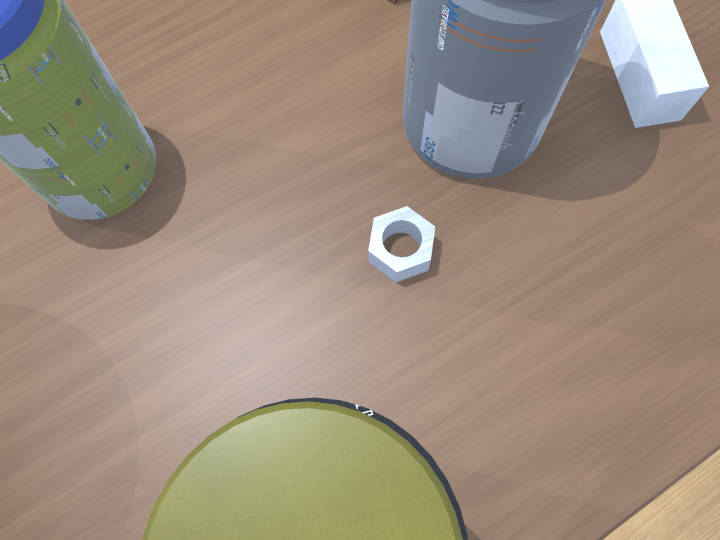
The nearer to the camera, of the surface at 304,526 and the block at 652,60, is the surface at 304,526.
The camera sees the nut at 405,226 at a depth of 13.4 inches.
Between the surface at 676,93 and the surface at 55,138, the object deeper in the scene is the surface at 676,93.
